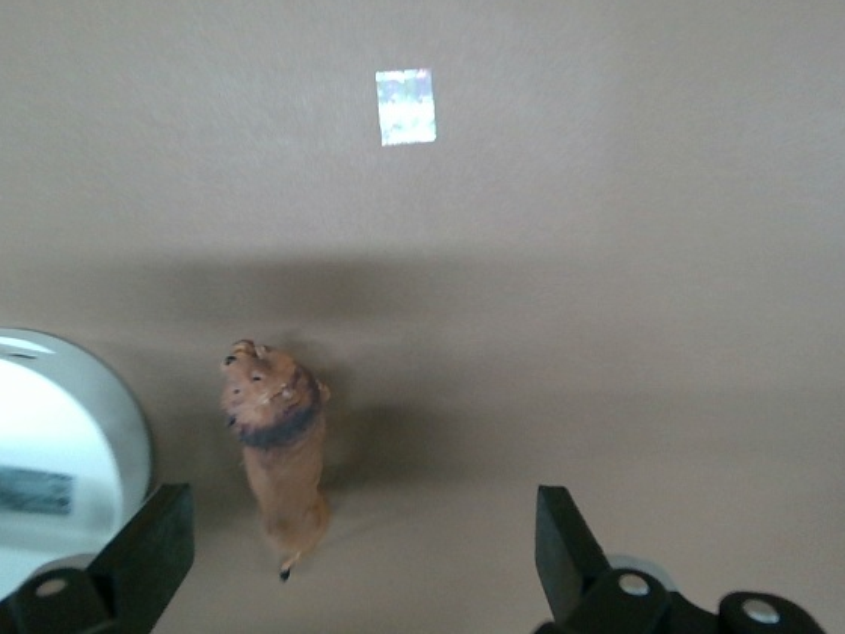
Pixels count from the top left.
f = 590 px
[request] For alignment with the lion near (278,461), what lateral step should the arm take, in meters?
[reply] 0.034 meters to the left
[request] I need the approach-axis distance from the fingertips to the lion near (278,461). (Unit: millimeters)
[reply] 43 millimeters
